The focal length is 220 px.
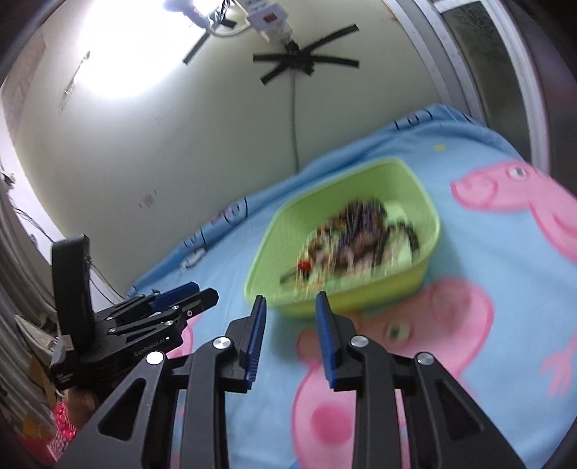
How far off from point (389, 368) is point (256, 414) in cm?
14.9

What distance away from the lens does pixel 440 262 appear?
0.502 ft

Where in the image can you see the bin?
(429, 224)

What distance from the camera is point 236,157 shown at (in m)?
0.44

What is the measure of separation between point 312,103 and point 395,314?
40.2 cm

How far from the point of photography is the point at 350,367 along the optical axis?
0.221ft

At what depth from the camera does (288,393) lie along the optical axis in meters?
0.15

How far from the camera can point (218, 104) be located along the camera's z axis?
0.37 meters

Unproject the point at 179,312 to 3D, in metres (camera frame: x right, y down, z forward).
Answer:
(-0.091, 0.055, 0.161)

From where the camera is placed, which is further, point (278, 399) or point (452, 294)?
point (278, 399)

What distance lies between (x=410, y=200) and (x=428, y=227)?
6.7 centimetres

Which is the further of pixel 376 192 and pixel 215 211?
pixel 215 211

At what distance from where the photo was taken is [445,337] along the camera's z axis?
11.2cm

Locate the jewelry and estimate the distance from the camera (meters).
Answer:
(357, 242), 0.205 meters

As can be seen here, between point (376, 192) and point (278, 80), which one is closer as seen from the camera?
point (376, 192)

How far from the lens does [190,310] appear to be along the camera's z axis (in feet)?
0.57

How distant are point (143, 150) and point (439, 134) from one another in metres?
0.64

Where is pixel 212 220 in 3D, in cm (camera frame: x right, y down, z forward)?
(-19.3, -6.6, 52.3)

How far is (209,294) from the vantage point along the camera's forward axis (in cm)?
19.5
